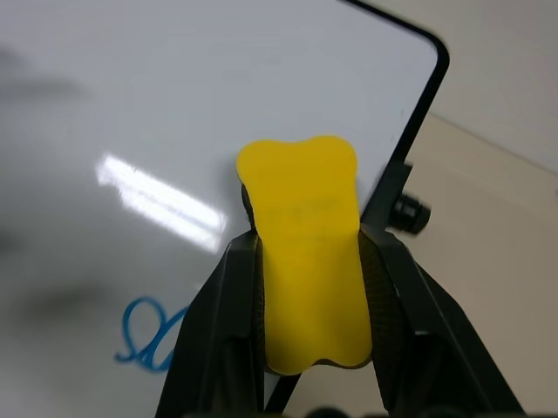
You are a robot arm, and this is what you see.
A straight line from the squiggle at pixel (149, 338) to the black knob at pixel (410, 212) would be 9.6 centimetres long.
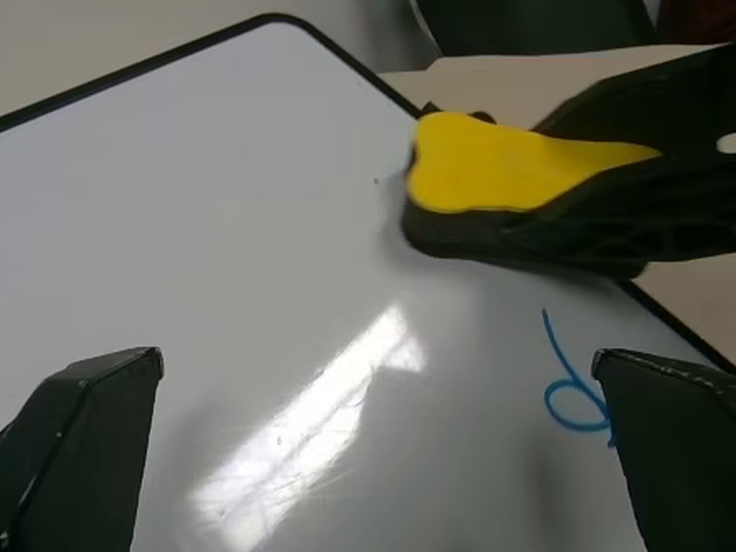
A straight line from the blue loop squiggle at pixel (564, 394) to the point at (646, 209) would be 5.0 centimetres long.
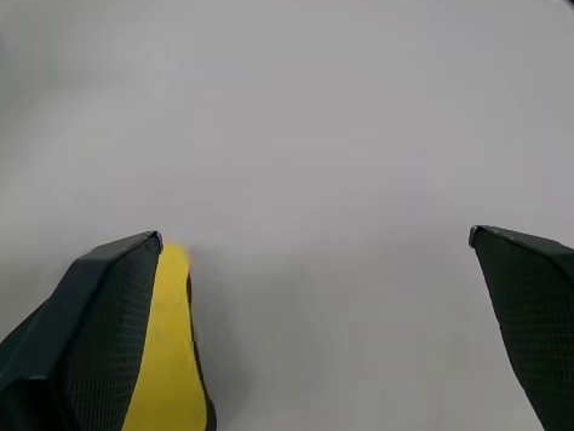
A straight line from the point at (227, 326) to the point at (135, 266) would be 10.8 centimetres long.
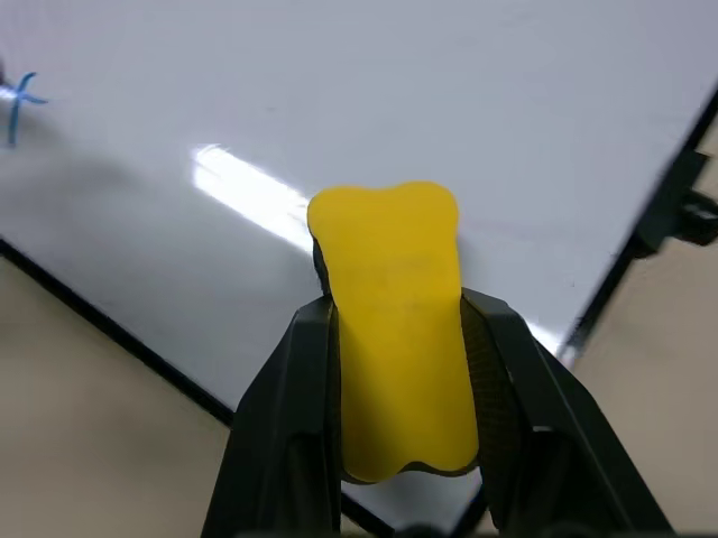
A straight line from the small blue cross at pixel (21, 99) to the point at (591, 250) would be 18.6 centimetres long.
